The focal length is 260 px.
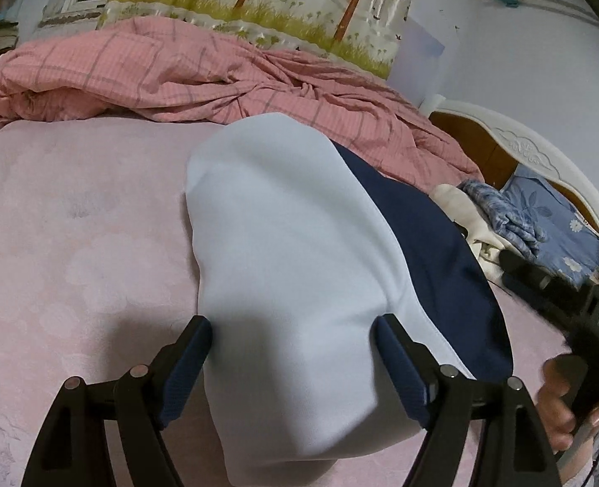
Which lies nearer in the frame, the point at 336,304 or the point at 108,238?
the point at 336,304

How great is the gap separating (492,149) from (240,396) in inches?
56.45

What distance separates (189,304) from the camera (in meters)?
0.156

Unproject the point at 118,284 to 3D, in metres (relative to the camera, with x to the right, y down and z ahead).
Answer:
(-0.122, 0.027, 0.140)

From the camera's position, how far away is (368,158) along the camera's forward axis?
61.3cm

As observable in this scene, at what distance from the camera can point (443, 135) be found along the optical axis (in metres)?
0.832

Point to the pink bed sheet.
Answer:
(62, 243)

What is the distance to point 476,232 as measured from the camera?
41.6 cm

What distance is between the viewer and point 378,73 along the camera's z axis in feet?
3.365

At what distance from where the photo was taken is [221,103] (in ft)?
1.577

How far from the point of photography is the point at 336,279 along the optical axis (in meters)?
0.118

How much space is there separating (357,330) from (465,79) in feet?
5.716

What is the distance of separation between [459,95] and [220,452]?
1781 mm

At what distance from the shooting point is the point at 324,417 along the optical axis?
84 millimetres

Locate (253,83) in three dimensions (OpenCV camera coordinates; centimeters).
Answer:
(-10.5, -38.1, 52.1)

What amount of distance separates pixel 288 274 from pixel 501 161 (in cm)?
134.7

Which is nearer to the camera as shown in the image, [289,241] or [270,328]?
[270,328]
